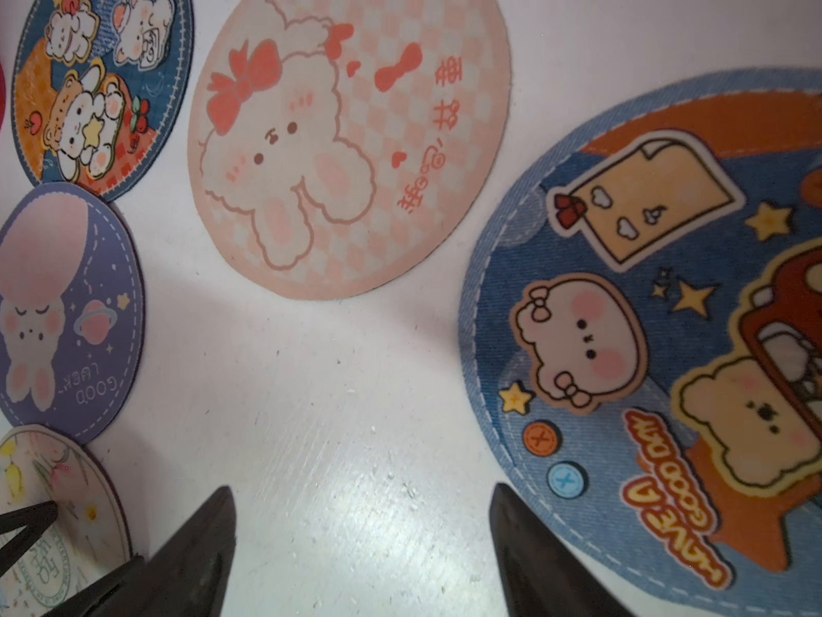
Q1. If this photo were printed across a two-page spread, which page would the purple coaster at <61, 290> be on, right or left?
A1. left

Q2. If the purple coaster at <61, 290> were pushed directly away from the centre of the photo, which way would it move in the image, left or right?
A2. left

